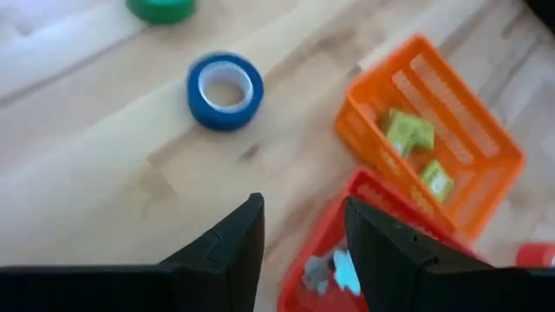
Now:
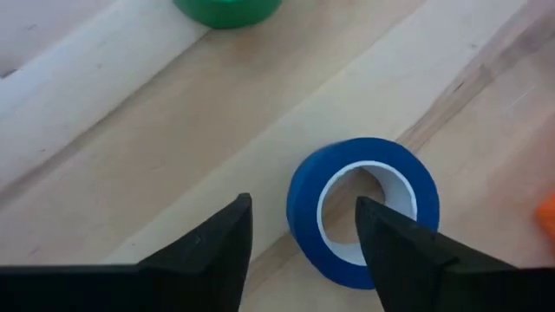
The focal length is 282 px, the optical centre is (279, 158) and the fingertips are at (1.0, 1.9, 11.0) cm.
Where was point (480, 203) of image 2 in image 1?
[305, 120]
